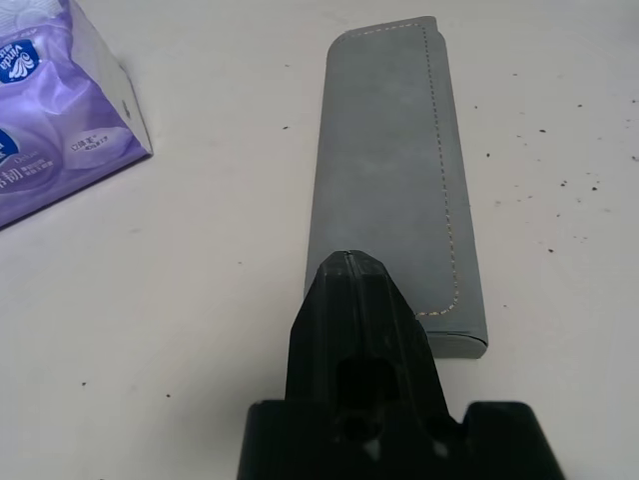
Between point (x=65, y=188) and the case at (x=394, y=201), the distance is 174 millimetres.
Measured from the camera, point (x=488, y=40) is 207 millimetres away.
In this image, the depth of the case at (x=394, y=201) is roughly 134 millimetres.
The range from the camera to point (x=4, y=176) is 186 millimetres.
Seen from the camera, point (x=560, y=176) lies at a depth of 156 millimetres.
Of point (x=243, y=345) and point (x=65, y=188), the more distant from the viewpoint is point (x=65, y=188).
